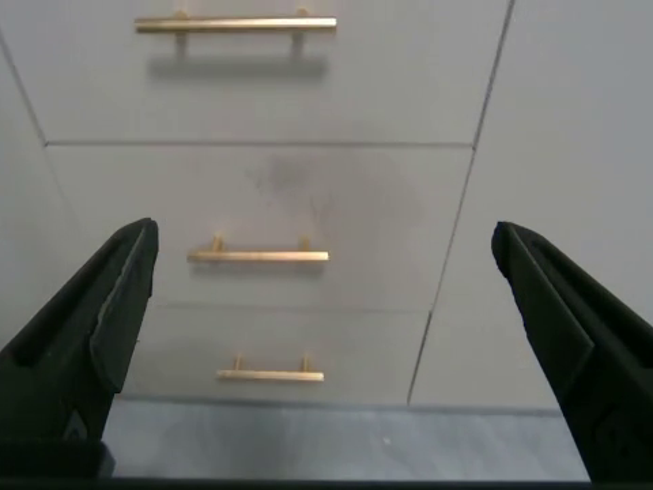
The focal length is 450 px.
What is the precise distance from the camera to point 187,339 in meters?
0.622

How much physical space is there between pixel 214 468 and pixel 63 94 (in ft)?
1.979

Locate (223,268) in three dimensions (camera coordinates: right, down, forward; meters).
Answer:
(-0.124, 0.029, 0.526)

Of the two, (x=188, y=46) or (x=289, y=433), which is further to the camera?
(x=289, y=433)

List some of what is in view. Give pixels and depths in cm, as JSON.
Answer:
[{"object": "drawer handle", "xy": [234, 22], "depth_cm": 31.7}]

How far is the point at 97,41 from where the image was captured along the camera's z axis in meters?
0.346

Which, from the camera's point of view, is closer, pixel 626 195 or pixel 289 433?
pixel 626 195

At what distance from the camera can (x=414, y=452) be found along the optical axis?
73.5cm

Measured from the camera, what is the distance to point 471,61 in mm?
377

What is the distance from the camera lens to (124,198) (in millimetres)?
450

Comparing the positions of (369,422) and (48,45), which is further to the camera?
(369,422)

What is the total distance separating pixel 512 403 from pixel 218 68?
716 mm

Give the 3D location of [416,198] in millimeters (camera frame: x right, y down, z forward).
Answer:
(92, -49, 470)

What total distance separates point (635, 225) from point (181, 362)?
0.616 meters

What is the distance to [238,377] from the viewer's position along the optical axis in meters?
0.666

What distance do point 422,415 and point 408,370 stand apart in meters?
0.134

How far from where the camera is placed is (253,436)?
29.59 inches

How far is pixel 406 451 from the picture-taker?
0.737 meters
